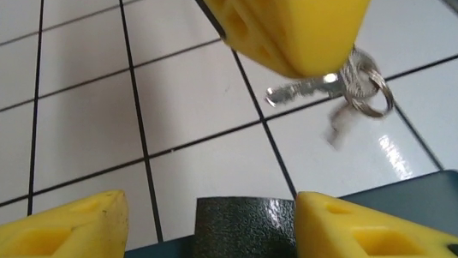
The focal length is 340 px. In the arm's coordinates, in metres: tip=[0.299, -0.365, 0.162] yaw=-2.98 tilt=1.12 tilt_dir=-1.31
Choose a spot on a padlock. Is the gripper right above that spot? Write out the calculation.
Padlock: at (246, 246)
Where the gripper would land: (218, 221)
Gap right in the image ~ 0.008 m
Gap up in the image ~ -0.007 m
Image right, in the arm's axes = (cos(yaw), sin(yaw)) = (cos(-2.98), sin(-2.98)) = (-0.987, -0.161)
Image up, in the arm's axes = (-sin(yaw), cos(yaw)) = (0.161, -0.987)
Move = gap right * image right + gap up * image up = 0.008 * (-0.987, -0.161) + (-0.007) * (0.161, -0.987) = (-0.009, 0.006) m
Goal = tip + move = (0.299, -0.365) + (-0.009, 0.006) = (0.290, -0.359) m
Length of the move = sqrt((-0.009)**2 + 0.006**2) = 0.011 m
Lined up (within 0.02 m)? 0.011 < 0.02, so yes
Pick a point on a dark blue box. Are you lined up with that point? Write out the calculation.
Dark blue box: at (421, 191)
Where the gripper would land: (218, 221)
Gap right in the image ~ 0.064 m
Gap up in the image ~ 0.009 m
Image right, in the arm's axes = (cos(yaw), sin(yaw)) = (cos(-2.98), sin(-2.98)) = (-0.987, -0.161)
Image up, in the arm's axes = (-sin(yaw), cos(yaw)) = (0.161, -0.987)
Move = gap right * image right + gap up * image up = 0.064 * (-0.987, -0.161) + 0.009 * (0.161, -0.987) = (-0.062, -0.019) m
Goal = tip + move = (0.299, -0.365) + (-0.062, -0.019) = (0.237, -0.384) m
Length of the move = sqrt((-0.062)**2 + (-0.019)**2) = 0.065 m
Lined up (within 0.02 m)? 0.065 >= 0.02, so no
